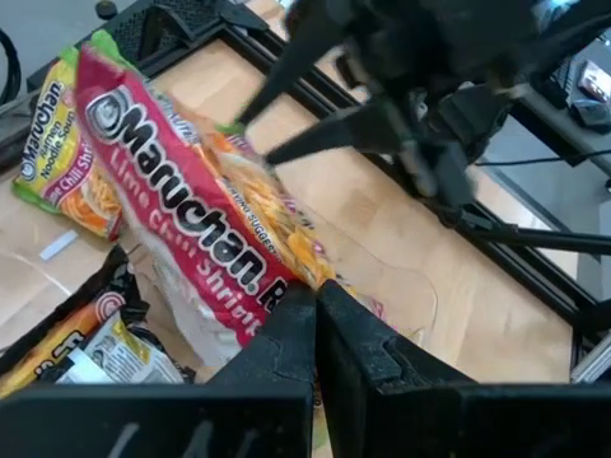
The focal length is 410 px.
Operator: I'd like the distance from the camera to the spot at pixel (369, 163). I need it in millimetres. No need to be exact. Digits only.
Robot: 634
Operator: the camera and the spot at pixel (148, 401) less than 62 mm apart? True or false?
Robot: True
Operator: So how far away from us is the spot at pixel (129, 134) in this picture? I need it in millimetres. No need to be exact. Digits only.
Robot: 106
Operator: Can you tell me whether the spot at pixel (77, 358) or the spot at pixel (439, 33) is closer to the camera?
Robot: spot at pixel (439, 33)
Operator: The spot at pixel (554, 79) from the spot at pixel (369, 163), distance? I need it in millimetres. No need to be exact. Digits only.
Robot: 482
